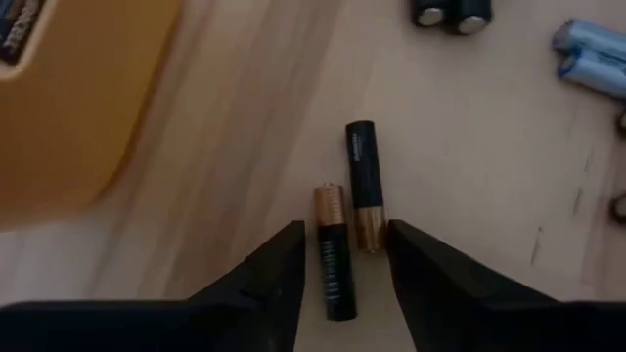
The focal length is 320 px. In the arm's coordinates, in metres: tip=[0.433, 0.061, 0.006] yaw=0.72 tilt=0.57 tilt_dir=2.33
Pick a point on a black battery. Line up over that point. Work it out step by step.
Black battery: pixel (335, 252)
Where the gripper would land: (344, 234)
Gap right in the picture ≈ -0.004 m
Gap up in the picture ≈ -0.006 m
Picture right, in the arm's axes = (cos(yaw), sin(yaw)) = (cos(0.72), sin(0.72)) = (0.752, 0.659)
Picture up, in the arm's axes = (-sin(yaw), cos(yaw)) = (-0.659, 0.752)
Move = gap right × picture right + gap up × picture up = -0.004 × (0.752, 0.659) + (-0.006) × (-0.659, 0.752) = (0.001, -0.007) m
Target = tip + move = (0.433, 0.061) + (0.001, -0.007) = (0.434, 0.054) m
Distance to move = √(0.001² + (-0.007)²) = 0.007 m
Lined up before the move (within 0.02 m)? 0.007 < 0.02, so yes
